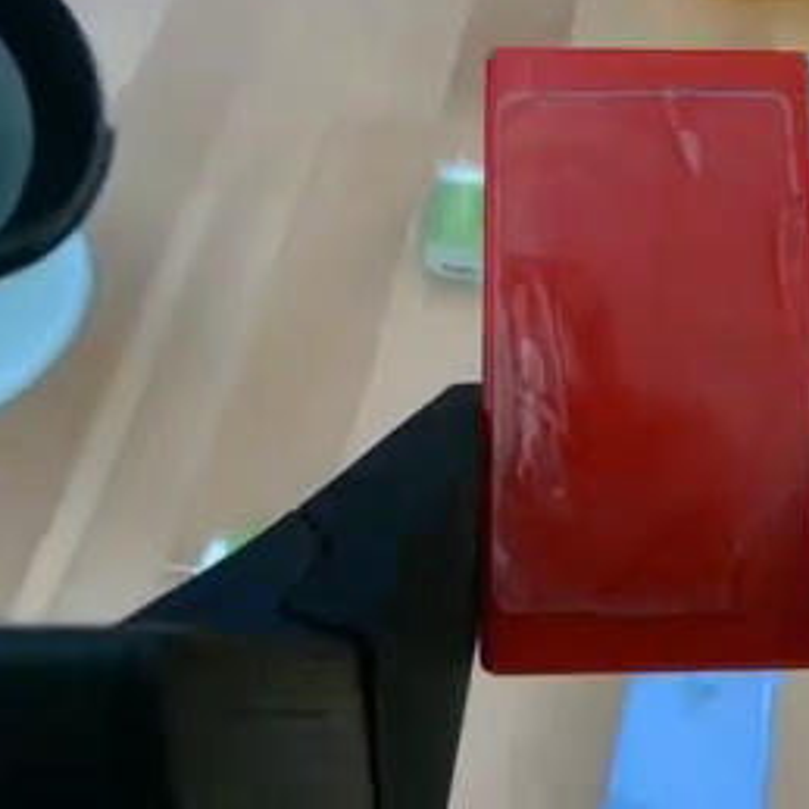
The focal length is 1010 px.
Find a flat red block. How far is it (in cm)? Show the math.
Pixel: (666, 348)
Opposite edges: (666, 51), (666, 670)
Apparent size = 670 - 51 = 619 px
True size ≈ 5.9 cm
Depth = focal length * true size / apparent size = 1010 * 5.9 / 619 = 9.6 cm
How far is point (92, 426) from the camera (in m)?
0.36
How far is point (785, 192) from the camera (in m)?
0.10
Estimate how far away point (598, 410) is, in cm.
9.4
